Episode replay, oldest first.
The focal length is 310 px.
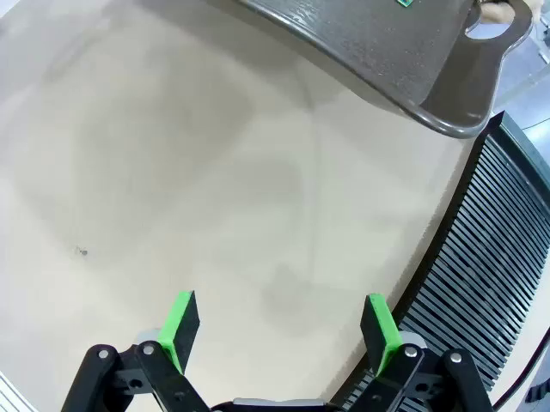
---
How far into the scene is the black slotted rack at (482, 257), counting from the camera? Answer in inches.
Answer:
10.8 inches
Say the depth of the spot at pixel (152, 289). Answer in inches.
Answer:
9.6 inches
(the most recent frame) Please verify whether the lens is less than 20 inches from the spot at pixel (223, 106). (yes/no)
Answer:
yes
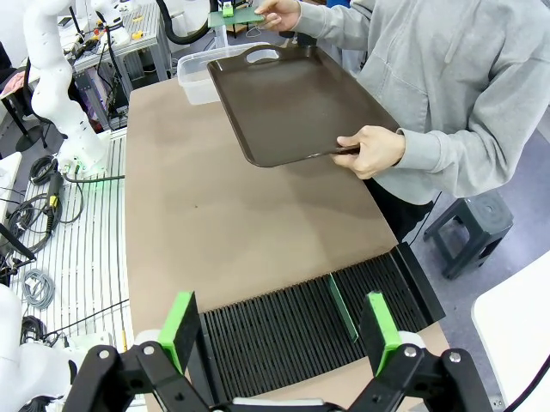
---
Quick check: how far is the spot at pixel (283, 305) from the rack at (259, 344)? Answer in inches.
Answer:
3.4 inches
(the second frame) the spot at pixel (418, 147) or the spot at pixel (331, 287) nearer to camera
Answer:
the spot at pixel (418, 147)
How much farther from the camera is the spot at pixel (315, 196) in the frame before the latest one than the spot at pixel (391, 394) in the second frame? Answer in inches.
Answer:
8.1 inches
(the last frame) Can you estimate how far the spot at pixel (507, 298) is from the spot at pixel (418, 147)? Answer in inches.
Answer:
17.3 inches
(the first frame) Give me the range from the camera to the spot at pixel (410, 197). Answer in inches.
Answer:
11.5 inches
